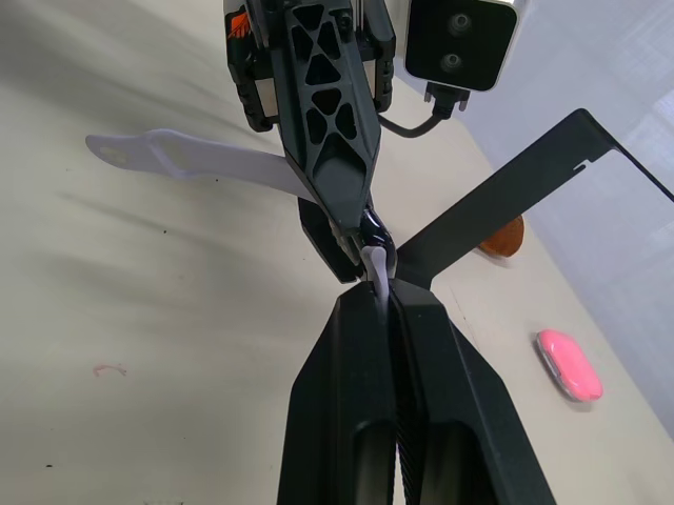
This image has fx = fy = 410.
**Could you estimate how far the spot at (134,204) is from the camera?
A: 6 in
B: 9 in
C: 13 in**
B: 9 in

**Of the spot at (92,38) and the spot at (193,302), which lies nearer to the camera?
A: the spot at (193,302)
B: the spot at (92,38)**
A: the spot at (193,302)

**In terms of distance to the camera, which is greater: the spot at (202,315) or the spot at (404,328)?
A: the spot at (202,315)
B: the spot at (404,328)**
A: the spot at (202,315)

